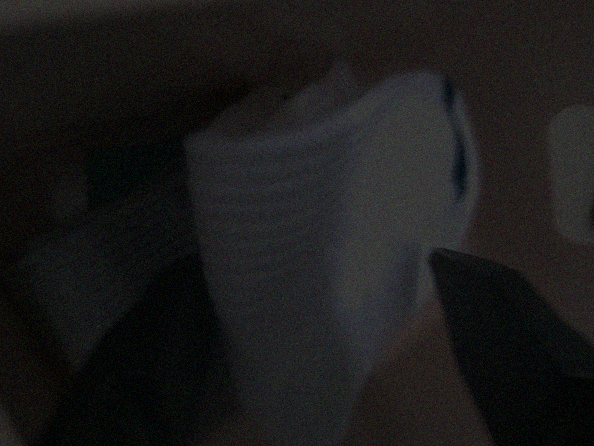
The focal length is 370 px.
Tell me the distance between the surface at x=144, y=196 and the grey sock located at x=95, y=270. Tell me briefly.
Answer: That's roughly 0.8 inches.
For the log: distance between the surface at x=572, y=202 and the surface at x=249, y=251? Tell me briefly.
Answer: I'd say 8.6 inches.
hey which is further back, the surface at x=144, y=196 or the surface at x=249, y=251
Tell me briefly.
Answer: The surface at x=144, y=196.
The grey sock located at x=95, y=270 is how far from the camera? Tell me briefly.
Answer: 3.2 inches from the camera.
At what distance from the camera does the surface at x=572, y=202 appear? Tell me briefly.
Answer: 8.1 inches, roughly.
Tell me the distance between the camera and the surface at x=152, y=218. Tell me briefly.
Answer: The surface at x=152, y=218 sits about 3.4 inches away.
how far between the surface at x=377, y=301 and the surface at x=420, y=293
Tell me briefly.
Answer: It comes to 0.7 inches.
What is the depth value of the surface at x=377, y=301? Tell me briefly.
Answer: It's roughly 4.4 inches from the lens.
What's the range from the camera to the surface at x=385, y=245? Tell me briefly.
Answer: 4.4 inches, roughly.
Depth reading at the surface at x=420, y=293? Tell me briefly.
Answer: It's about 4.7 inches away.
